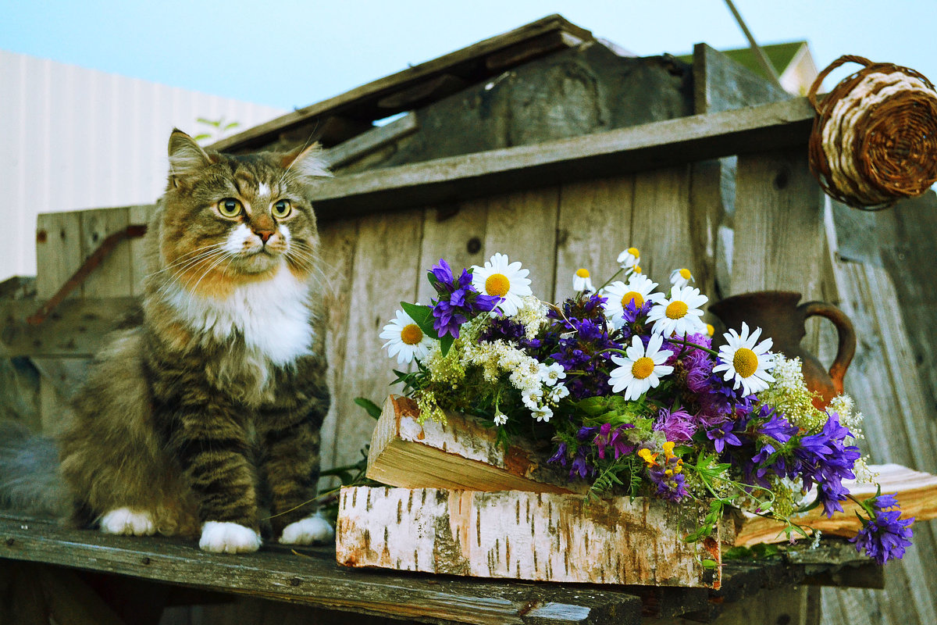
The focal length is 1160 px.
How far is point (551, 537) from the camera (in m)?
0.854
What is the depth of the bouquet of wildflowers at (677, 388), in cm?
86.5
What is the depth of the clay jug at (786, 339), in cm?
106.9
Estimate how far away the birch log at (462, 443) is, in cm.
86.8
